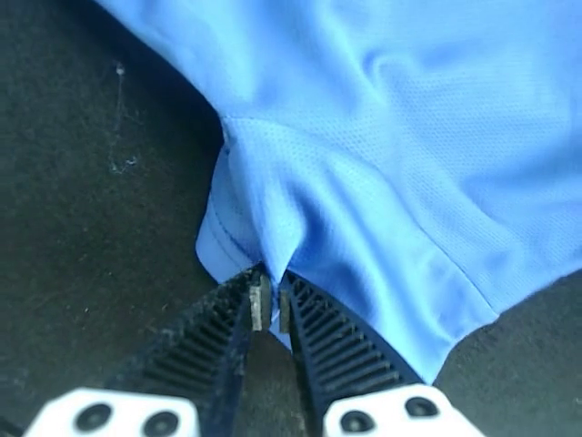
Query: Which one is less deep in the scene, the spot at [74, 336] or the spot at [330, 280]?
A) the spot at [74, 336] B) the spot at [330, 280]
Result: B
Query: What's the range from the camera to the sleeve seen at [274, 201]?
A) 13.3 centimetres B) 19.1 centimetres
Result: A
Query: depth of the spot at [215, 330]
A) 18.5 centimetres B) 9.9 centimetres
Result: B
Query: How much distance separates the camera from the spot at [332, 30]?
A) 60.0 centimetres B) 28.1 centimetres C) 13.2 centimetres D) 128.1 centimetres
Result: C
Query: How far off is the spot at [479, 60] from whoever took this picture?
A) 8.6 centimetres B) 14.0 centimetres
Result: B
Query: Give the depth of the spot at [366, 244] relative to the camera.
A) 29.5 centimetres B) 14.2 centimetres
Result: B
